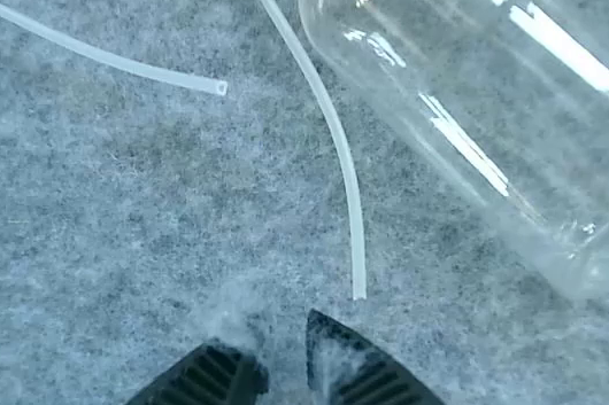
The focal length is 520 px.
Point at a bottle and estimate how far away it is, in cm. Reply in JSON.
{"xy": [484, 74], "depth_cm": 13.2}
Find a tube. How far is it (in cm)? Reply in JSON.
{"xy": [277, 16], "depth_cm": 13.5}
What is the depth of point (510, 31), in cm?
13.2
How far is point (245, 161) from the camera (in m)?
0.14
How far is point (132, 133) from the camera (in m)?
0.14
